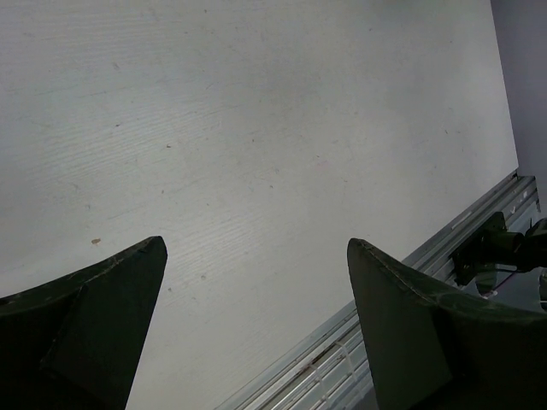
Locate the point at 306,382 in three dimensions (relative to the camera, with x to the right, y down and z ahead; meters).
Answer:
(0.048, 0.214, 0.410)

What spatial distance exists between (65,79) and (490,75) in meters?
0.76

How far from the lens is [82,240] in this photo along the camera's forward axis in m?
0.28

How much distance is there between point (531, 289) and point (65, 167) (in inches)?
37.90

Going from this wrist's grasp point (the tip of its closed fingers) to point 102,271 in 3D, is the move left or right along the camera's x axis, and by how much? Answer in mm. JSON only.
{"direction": "left", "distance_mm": 45}

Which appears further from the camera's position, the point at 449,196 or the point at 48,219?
the point at 449,196

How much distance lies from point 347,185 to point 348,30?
211mm

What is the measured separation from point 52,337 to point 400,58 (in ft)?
1.87

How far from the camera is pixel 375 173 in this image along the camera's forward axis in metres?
0.48

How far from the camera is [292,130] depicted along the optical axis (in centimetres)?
39.8

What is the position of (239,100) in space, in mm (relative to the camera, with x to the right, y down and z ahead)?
(-29, -115, 358)

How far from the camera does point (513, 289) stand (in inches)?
28.84

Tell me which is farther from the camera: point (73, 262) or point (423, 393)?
point (73, 262)

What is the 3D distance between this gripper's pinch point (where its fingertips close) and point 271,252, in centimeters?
23.4

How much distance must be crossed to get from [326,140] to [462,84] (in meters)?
0.37

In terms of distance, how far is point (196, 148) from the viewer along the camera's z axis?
0.33m

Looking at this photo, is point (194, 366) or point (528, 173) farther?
point (528, 173)

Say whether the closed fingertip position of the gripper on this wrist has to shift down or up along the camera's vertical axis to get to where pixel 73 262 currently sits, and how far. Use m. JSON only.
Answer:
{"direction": "down", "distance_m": 0.028}

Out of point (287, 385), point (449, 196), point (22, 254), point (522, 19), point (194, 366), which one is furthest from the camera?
point (522, 19)

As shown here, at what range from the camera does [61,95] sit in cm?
26.8

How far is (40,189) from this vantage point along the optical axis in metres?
0.26

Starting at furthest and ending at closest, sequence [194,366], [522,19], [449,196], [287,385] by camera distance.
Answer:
[522,19]
[449,196]
[287,385]
[194,366]

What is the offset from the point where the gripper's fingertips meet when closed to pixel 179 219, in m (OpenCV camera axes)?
(-0.079, -0.005, 0.173)

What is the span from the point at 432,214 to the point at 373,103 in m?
0.22

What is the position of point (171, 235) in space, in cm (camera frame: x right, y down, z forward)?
(-9.1, 2.6, 31.8)

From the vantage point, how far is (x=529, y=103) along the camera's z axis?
73.2cm

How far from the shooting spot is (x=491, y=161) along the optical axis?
682 mm
